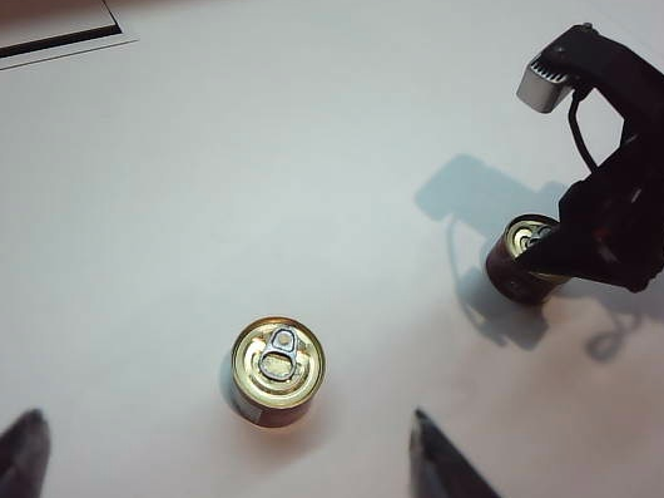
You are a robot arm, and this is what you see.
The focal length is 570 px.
How much farther forward along the approach axis is the pull-tab near (277, 359) than the fingertips?
Answer:
179 mm
